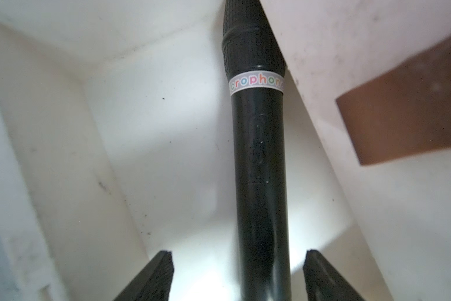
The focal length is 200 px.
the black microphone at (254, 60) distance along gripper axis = 66mm
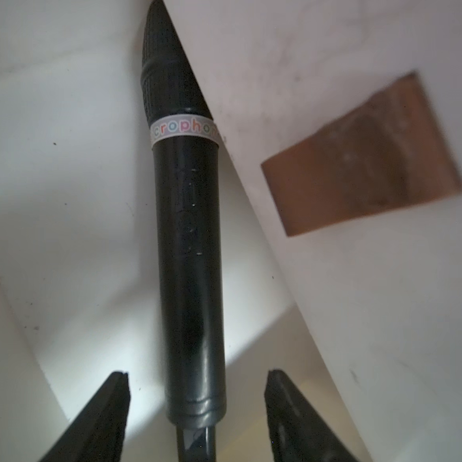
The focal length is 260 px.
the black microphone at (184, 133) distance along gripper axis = 64mm
